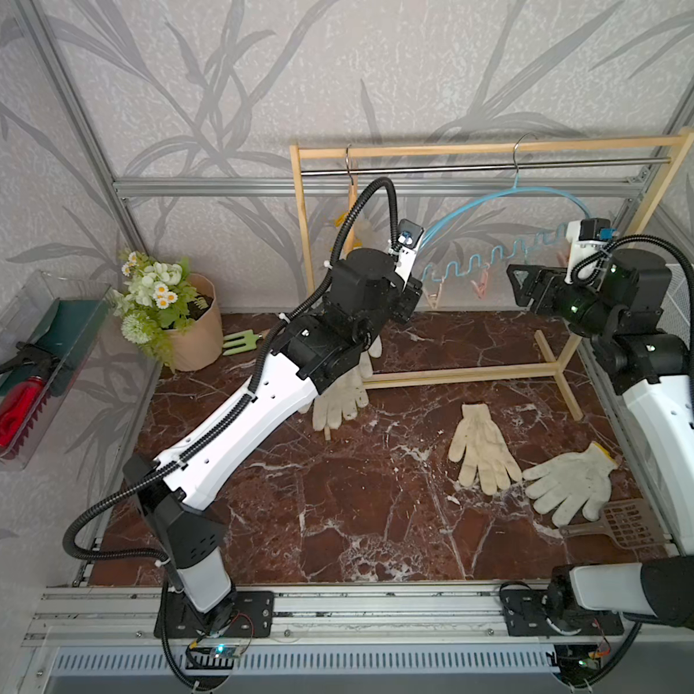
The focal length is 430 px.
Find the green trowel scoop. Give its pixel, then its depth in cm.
(61, 336), 73.9 cm
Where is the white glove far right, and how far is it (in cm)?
(563, 483), 90.6 cm
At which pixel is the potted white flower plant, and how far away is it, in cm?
(174, 311), 88.8 cm
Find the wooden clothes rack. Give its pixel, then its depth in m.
(686, 136), 0.638 m
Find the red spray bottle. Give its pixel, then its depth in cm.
(16, 410), 60.8 cm
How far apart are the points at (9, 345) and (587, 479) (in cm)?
111.3
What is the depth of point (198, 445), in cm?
43.3
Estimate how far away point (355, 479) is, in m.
0.917
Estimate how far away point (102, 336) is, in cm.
76.8
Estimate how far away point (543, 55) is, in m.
0.788
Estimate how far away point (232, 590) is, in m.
0.651
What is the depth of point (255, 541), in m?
0.835
